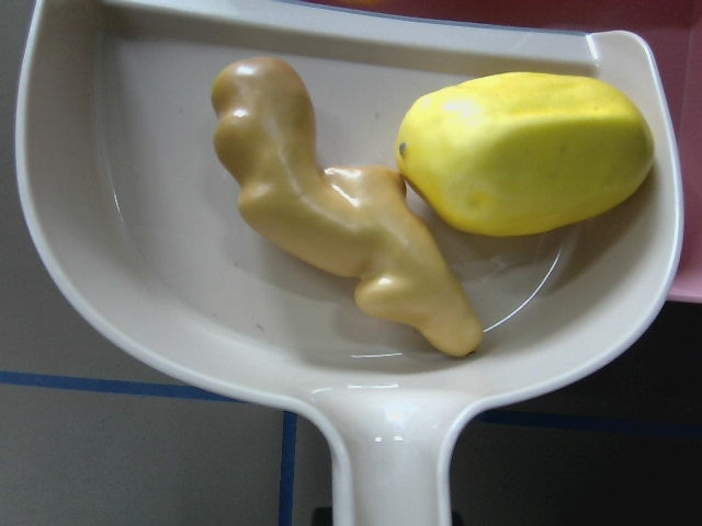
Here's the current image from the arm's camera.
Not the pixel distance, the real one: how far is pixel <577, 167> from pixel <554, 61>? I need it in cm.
6.5 centimeters
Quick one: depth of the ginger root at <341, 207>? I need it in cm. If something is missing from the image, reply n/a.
18.1 centimeters
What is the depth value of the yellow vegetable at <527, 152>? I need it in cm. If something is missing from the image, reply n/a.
17.9 centimeters
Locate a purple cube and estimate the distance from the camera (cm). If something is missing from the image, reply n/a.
n/a
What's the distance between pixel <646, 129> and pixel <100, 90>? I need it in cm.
20.9 centimeters
